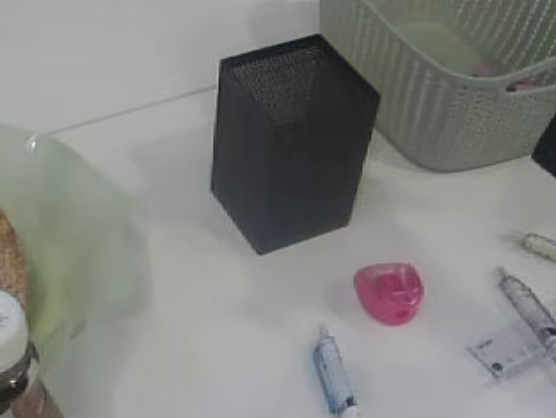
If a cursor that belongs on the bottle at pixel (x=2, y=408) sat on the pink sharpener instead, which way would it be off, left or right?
right
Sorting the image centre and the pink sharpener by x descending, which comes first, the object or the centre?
the object
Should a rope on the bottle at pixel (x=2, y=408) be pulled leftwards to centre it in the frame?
no
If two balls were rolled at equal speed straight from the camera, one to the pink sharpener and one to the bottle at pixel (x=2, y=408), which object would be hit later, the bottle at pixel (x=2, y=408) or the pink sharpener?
the pink sharpener
